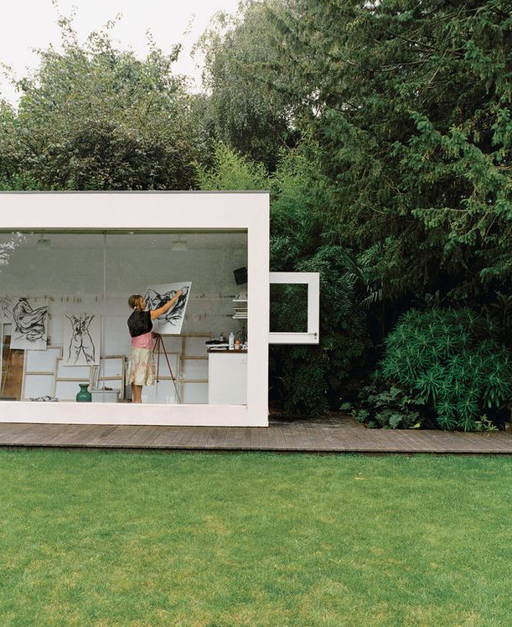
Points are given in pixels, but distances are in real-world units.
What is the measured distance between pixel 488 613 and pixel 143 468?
3.78 metres

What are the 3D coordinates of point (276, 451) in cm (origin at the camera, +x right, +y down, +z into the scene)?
(24, 165, 704)

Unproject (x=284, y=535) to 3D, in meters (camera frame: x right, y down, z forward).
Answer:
(0.21, 1.62, 4.27)

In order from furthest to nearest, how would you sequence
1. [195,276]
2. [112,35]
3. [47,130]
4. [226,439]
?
[112,35] → [47,130] → [195,276] → [226,439]

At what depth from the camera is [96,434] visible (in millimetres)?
7693

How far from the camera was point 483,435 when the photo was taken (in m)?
8.12

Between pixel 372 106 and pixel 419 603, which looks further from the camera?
pixel 372 106

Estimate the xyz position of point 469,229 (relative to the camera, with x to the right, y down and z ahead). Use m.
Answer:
(2.87, -1.13, 8.10)

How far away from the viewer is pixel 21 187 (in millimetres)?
18280

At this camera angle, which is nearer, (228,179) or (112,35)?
(228,179)

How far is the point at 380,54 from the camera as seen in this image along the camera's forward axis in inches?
373

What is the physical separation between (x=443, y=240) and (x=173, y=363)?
441 centimetres

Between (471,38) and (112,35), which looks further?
(112,35)

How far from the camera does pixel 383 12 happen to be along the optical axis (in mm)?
9443

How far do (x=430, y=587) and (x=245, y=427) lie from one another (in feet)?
17.0

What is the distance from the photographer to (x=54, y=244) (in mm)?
9110

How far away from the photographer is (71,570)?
3.58 meters

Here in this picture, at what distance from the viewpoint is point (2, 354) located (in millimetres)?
9236

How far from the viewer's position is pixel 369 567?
3.72 meters

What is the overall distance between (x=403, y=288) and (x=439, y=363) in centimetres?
163

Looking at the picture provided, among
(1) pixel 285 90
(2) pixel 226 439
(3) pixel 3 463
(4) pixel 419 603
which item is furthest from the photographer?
(1) pixel 285 90

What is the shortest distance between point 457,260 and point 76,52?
67.9 ft

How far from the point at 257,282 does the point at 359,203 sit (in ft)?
7.06
